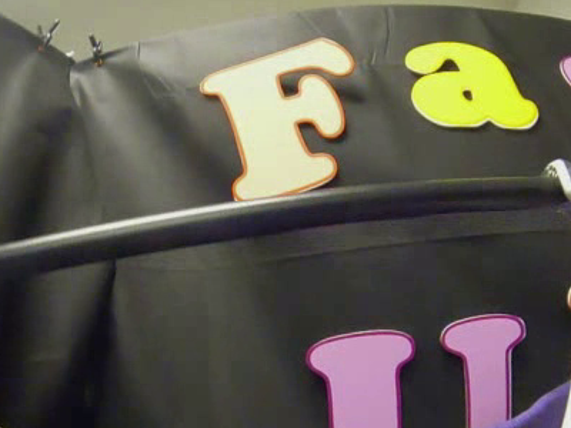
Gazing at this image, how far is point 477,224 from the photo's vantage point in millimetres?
622

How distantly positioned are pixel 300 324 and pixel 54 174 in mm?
425

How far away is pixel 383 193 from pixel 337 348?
0.45m

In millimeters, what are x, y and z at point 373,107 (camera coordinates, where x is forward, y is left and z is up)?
(718, -147, 199)

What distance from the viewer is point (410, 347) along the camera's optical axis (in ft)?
1.89

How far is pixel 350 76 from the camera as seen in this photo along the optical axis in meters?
0.75

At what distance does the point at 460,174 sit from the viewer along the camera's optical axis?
2.150 feet

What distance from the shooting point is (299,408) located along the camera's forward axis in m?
0.55

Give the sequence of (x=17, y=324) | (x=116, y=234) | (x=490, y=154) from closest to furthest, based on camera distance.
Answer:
(x=116, y=234) → (x=17, y=324) → (x=490, y=154)

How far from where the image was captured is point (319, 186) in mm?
670

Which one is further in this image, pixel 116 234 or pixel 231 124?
pixel 231 124

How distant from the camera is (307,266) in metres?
0.63

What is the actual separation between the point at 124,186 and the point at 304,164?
28.8 cm

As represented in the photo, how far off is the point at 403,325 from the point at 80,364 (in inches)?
16.90

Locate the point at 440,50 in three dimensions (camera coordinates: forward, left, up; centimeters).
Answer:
(75.5, -29.4, 35.0)

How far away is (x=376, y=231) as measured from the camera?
634 millimetres

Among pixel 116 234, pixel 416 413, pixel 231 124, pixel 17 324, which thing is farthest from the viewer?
pixel 231 124

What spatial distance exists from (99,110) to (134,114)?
81mm

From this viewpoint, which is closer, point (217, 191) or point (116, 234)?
point (116, 234)

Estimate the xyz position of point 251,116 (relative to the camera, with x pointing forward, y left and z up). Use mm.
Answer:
(732, 46, 182)

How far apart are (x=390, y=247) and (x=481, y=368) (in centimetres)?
22.5

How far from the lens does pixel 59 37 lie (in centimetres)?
82.9

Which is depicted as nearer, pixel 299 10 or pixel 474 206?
pixel 474 206
